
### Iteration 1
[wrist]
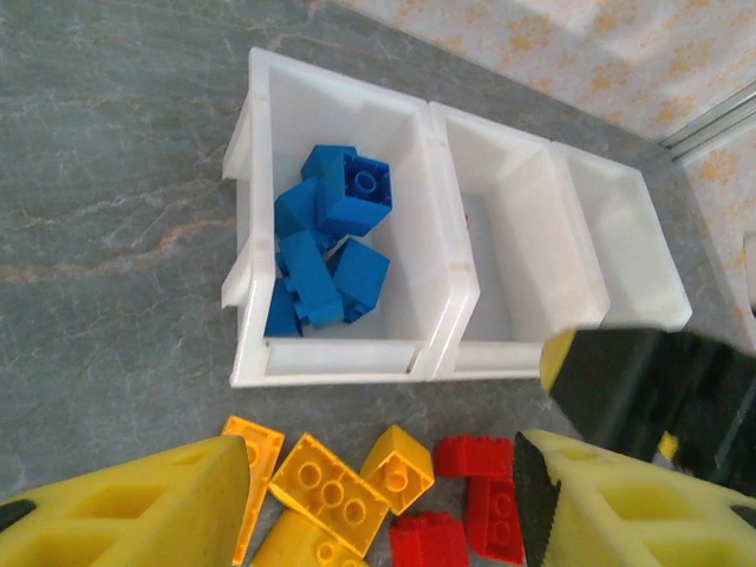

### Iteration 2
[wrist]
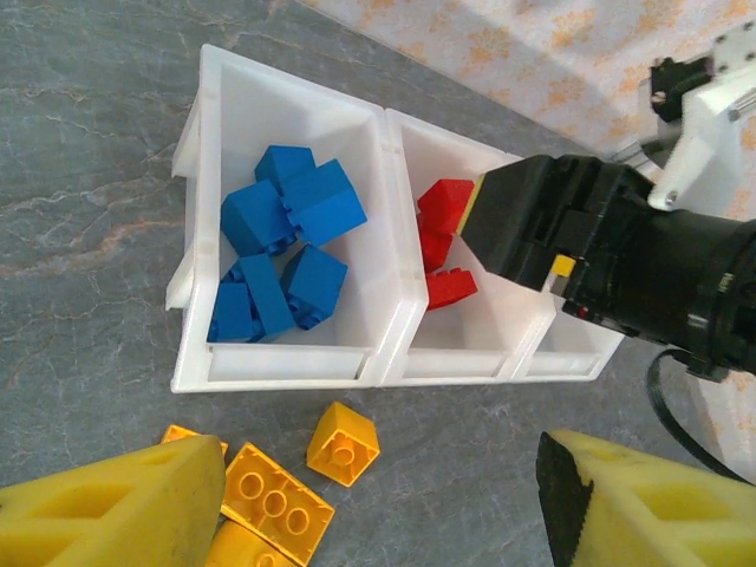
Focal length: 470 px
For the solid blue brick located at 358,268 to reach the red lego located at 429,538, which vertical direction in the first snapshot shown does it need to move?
Down.
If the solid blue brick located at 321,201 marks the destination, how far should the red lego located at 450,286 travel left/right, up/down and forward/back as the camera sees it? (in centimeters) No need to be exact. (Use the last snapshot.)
Left: 9 cm, up: 5 cm, back: 8 cm.
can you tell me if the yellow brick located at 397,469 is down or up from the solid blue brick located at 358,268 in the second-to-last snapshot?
Down.
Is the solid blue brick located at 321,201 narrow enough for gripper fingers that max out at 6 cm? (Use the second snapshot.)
Yes.
